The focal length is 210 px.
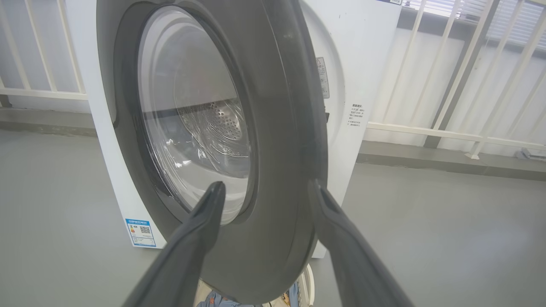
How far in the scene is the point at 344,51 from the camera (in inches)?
14.97

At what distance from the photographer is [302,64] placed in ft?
0.393

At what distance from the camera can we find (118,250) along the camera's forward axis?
1.957ft

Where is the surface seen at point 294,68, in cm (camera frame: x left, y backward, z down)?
(-1.2, -12.1, -4.7)

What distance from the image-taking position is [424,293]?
0.571m

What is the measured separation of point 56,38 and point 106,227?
1028mm

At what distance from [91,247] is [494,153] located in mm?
2201

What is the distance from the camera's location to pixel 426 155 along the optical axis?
135.0 cm

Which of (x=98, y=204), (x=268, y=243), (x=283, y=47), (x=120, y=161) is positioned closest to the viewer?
(x=283, y=47)

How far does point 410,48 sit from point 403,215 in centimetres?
89.9

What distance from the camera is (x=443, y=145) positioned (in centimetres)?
143.7

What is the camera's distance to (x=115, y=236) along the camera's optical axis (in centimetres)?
63.8

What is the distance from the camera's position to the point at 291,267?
0.576ft

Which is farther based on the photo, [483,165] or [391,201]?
[483,165]

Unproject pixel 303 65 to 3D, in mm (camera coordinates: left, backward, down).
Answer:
(-17, -120, -48)

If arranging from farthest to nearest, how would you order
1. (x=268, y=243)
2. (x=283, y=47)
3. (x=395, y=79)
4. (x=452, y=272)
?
(x=395, y=79)
(x=452, y=272)
(x=268, y=243)
(x=283, y=47)

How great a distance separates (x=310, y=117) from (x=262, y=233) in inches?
4.43

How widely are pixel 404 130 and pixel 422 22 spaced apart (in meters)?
0.607

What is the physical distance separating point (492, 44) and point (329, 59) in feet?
4.436

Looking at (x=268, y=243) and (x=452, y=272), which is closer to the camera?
(x=268, y=243)

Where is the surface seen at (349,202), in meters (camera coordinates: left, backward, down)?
(-0.334, -0.923, 0.236)

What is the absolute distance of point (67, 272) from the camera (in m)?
0.516

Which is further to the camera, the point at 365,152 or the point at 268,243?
the point at 365,152
